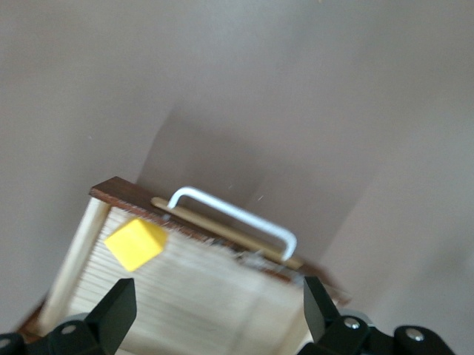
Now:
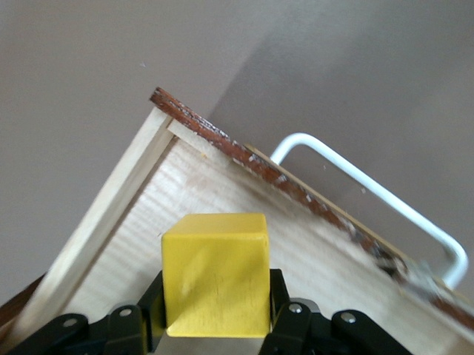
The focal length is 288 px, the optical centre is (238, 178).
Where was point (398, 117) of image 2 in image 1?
[273, 145]
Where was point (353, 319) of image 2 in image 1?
on the gripper
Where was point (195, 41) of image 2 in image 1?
[123, 116]
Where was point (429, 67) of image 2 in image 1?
[286, 109]
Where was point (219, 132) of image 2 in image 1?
[129, 204]
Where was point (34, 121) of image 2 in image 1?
[19, 187]
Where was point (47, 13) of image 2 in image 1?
[14, 112]
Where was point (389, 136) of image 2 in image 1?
[270, 158]
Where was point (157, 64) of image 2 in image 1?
[100, 135]
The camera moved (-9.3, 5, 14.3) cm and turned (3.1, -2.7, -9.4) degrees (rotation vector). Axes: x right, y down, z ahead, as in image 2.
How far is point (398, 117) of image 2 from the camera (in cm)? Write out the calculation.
Same point in image 1: (273, 145)
Lens distortion: small
With the camera's turn undone = (273, 145) rotated by (-3.1, 2.7, 9.4) degrees = (290, 168)
Disparity in x = 290 - 398 = -108 px
Pixels from centre = 290 - 238 = 52 px
Depth = (focal length * move right - pixels from centre * move ahead) / disparity = (288 * (-9.3) - 52 * 14.3) / (-108) = (-2678.4 - 743.6) / (-108) = -3422 / (-108) = 31.7 cm
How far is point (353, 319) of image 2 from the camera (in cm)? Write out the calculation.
Same point in image 1: it moves with the camera, so can't triangulate
Depth by eye: about 10.3 cm
